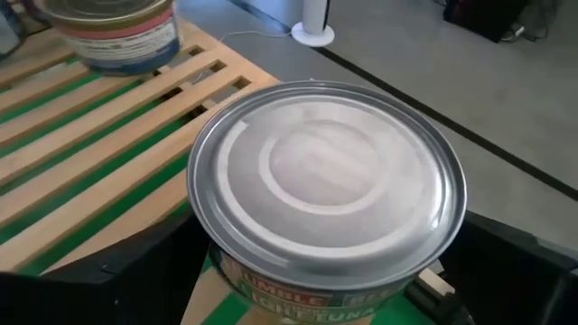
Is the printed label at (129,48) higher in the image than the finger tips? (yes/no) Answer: Yes.
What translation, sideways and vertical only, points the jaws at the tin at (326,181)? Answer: Right: 0.001 m; up: 0.018 m.
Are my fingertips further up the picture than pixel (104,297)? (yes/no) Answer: Yes.
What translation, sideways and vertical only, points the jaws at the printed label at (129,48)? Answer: Left: 0.118 m; up: 0.059 m.
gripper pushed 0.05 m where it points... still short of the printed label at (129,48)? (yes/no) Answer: Yes.
